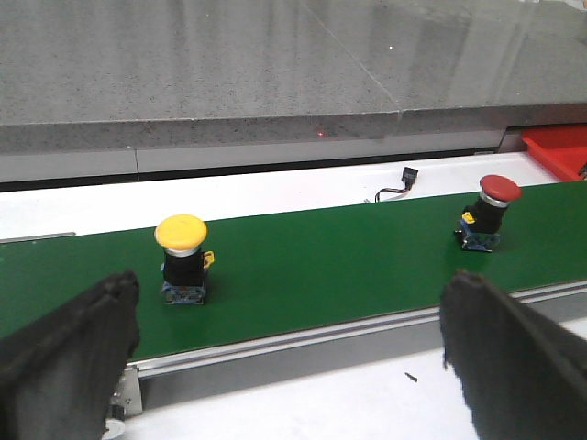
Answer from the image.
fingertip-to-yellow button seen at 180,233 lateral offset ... 8.5 cm to the left
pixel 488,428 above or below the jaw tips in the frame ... below
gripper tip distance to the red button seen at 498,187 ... 38.7 cm
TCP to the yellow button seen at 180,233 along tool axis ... 22.3 cm
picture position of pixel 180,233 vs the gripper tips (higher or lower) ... higher
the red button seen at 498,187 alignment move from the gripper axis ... 20.4 cm to the right, 7.1 cm down
